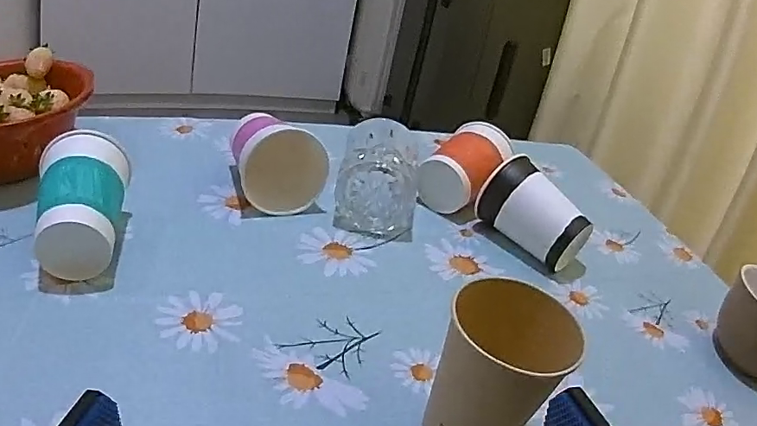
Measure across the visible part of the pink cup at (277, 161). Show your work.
True span ≈ 7.6 cm
Endpoints: (256, 210), (293, 125)
Span in the image = √((293 - 256)² + (210 - 125)²) = 93 px
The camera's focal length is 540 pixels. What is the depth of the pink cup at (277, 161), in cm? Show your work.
Distance = focal length × true span / span in the image = 540 × 7.6 / 93 = 44.1 cm
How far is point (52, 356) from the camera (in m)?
0.279
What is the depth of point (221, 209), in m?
0.440
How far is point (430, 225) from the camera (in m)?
0.479
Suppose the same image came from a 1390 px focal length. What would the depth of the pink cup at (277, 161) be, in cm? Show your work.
Distance = focal length × true span / span in the image = 1390 × 7.6 / 93 = 113.6 cm
